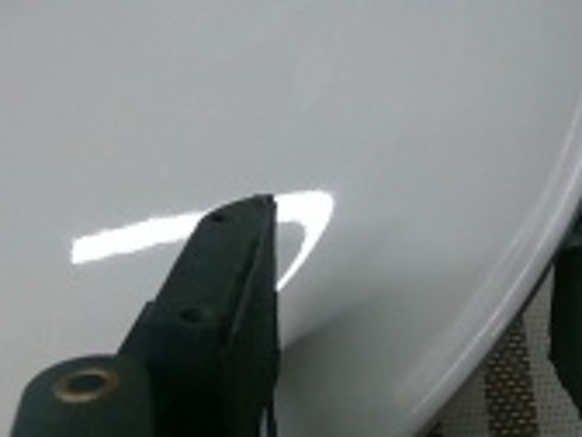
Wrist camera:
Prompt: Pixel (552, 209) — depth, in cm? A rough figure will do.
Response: Around 8 centimetres.

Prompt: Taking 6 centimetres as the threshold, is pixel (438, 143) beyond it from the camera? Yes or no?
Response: yes

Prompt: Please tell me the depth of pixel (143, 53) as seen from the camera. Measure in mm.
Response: Its depth is about 157 millimetres.

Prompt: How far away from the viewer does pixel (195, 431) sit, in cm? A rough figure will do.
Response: 7 centimetres.

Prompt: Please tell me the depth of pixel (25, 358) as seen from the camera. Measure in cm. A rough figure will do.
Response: I'd estimate 12 centimetres.

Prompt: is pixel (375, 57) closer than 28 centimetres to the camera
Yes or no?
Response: yes

